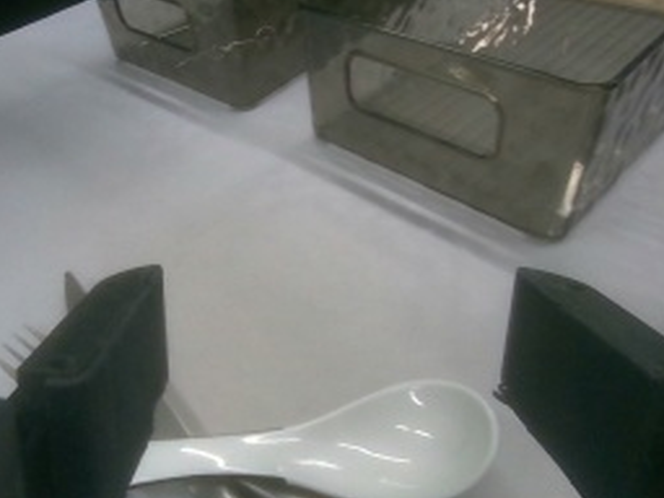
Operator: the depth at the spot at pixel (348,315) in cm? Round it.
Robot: 24 cm
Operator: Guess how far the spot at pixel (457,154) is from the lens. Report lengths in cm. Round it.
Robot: 26 cm
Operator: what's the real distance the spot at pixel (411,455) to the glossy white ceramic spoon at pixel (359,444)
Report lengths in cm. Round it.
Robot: 2 cm
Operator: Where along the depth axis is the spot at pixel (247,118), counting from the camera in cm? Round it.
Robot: 35 cm
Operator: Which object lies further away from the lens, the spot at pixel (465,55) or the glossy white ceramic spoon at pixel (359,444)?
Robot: the spot at pixel (465,55)
